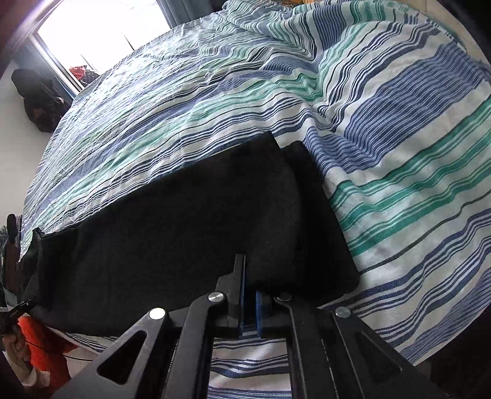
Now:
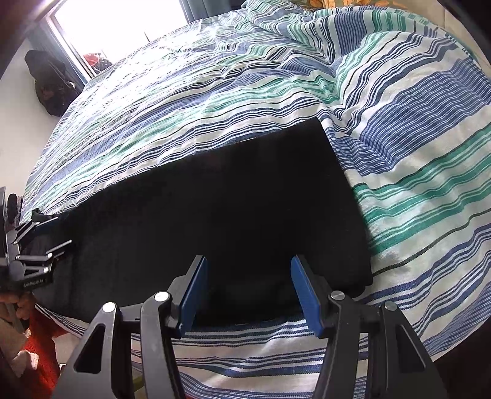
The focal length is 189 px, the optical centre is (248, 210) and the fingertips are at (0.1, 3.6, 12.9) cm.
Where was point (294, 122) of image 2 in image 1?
[277, 124]
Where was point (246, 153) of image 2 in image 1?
[234, 160]
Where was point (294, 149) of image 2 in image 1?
[275, 154]
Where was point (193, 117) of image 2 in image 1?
[179, 127]
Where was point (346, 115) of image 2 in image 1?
[329, 112]
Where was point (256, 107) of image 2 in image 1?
[239, 112]
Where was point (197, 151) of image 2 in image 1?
[185, 162]
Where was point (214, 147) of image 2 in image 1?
[201, 157]
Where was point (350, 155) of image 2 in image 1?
[334, 153]
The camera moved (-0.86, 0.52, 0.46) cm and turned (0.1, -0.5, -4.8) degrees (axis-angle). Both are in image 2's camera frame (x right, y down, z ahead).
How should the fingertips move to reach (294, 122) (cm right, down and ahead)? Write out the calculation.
Match in image 1: (277, 124)
Lens distortion: too large to triangulate
Estimated depth ≈ 18.2 cm
Right of the camera ≈ 4.9 cm
Down from the camera ≈ -9.4 cm
From the fingertips = (right, down, depth) − fingertips = (4.9, -9.4, 18.2) − (0.1, 3.6, 12.9) = (4.8, -13.0, 5.3) cm
If I closed now, would that point be between the fingertips? no
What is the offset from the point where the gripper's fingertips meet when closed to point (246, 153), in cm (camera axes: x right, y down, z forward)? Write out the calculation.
Match in image 1: (234, 160)
Lens distortion: small
Corrected for the turn = (234, 160) rotated by (-0.1, 0.5, 4.8) degrees = (240, 159)
Parallax in x = 240 − 246 = -6 px, too small to triangulate
Estimated depth ≈ 15.0 cm
Right of the camera = (x − centre x) × depth / focal length = (246 − 248) × 15.0 / 189 = -0.2 cm
Down from the camera = (y − centre y) × depth / focal length = (153 − 210) × 15.0 / 189 = -4.5 cm
From the fingertips = (right, down, depth) − fingertips = (-0.2, -4.5, 15.0) − (0.1, 3.6, 12.9) = (-0.3, -8.1, 2.1) cm
If I closed now, would that point be between the fingertips? no
